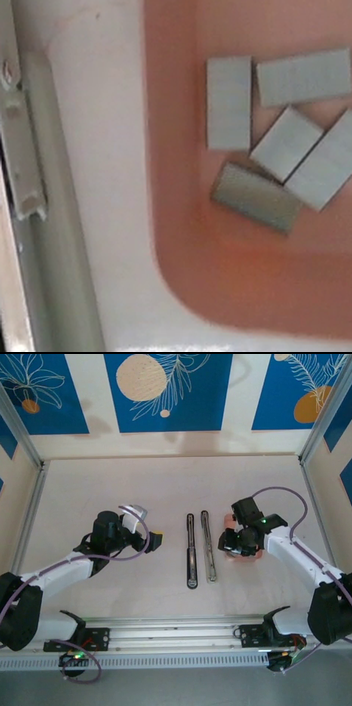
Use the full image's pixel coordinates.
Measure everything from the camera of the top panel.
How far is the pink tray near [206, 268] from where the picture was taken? about 15.9 centimetres
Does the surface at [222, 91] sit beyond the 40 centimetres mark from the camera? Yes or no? no
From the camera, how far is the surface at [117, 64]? about 17.7 centimetres
